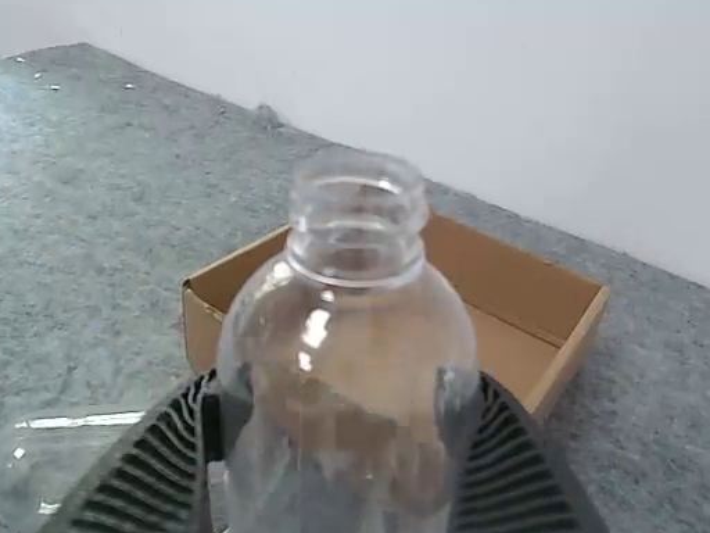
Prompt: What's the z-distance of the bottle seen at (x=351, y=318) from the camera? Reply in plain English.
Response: The distance between the lens and the bottle seen at (x=351, y=318) is 10.0cm.

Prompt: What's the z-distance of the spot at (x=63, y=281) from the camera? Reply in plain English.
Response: The distance between the lens and the spot at (x=63, y=281) is 37.2cm.

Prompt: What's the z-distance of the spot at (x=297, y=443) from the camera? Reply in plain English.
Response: The distance between the lens and the spot at (x=297, y=443) is 10.4cm.

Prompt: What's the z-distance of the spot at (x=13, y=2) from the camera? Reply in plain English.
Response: The distance between the lens and the spot at (x=13, y=2) is 71.5cm.

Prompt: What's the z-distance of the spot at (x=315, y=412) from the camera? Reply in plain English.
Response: The distance between the lens and the spot at (x=315, y=412) is 10.1cm.

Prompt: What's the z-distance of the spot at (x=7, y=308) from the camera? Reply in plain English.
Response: The distance between the lens and the spot at (x=7, y=308) is 34.5cm.

